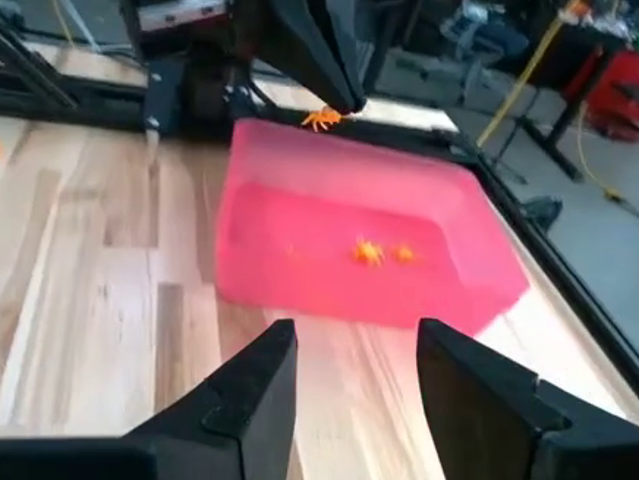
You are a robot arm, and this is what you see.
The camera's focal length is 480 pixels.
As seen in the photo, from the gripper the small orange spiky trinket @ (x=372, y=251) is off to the right.
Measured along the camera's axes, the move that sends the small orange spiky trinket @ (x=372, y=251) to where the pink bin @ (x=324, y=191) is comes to 4.6 cm left, 6.5 cm up and 5.3 cm forward.
